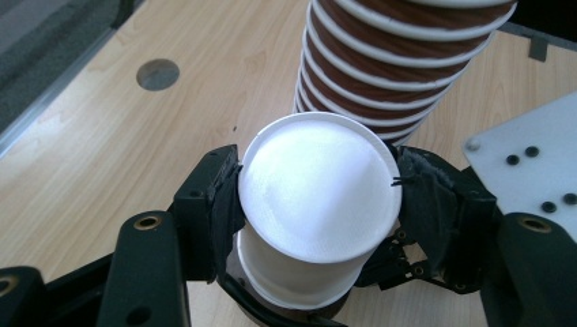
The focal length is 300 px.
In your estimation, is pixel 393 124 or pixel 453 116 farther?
pixel 453 116

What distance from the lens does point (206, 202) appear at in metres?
0.072

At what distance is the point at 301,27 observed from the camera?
15.49 inches

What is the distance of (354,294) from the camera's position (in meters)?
0.249

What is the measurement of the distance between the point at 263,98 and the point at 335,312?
229mm

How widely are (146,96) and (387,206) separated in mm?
320

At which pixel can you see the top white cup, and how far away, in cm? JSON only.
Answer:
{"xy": [316, 198], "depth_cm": 9.3}

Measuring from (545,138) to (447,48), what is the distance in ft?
0.174

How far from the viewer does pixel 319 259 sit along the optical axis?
0.083m

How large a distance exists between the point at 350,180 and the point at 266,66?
296 millimetres

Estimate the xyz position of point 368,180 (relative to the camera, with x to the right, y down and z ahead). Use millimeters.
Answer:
(26, 6, 96)

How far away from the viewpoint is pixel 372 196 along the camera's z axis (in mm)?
93

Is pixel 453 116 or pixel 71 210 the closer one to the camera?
pixel 71 210

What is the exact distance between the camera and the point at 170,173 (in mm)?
292

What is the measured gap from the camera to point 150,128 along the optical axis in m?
0.314

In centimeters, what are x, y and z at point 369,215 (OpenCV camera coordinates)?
(2.5, 1.6, 9.0)

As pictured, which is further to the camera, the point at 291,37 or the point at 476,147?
the point at 291,37

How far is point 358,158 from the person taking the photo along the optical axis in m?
0.100
